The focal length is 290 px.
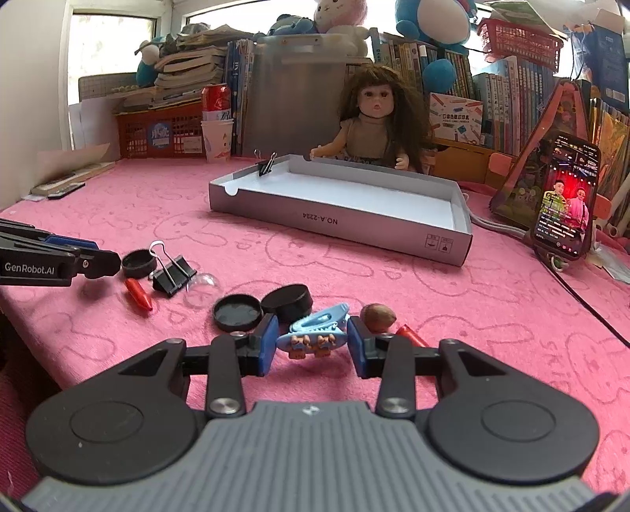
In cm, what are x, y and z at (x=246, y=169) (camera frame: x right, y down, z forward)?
(-9.5, -11.8, 41.2)

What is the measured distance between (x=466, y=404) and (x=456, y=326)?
0.16 m

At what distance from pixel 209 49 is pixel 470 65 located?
0.61 meters

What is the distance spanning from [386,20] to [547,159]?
51.9cm

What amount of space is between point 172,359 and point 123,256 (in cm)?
23.0

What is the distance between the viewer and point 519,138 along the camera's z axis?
0.49 m

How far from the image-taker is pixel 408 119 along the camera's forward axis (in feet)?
1.57

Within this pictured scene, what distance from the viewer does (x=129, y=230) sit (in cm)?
30.1

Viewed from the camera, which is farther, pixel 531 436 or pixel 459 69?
pixel 459 69

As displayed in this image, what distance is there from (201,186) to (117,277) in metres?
0.27

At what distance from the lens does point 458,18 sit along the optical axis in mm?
461

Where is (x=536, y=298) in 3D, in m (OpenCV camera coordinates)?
(0.215, 0.046, 0.217)

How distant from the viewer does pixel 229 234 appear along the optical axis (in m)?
0.30

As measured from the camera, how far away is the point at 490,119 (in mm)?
494

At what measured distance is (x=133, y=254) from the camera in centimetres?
23.5

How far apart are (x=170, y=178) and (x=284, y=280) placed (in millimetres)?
392

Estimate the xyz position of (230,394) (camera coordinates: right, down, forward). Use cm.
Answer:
(-1.9, 3.3, 6.1)

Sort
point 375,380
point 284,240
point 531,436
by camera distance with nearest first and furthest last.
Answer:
point 531,436 → point 375,380 → point 284,240

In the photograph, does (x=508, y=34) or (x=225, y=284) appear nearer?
(x=225, y=284)

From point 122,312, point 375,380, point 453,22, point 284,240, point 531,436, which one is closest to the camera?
point 531,436

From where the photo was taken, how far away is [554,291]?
0.23 m

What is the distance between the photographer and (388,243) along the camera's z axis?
28.2cm
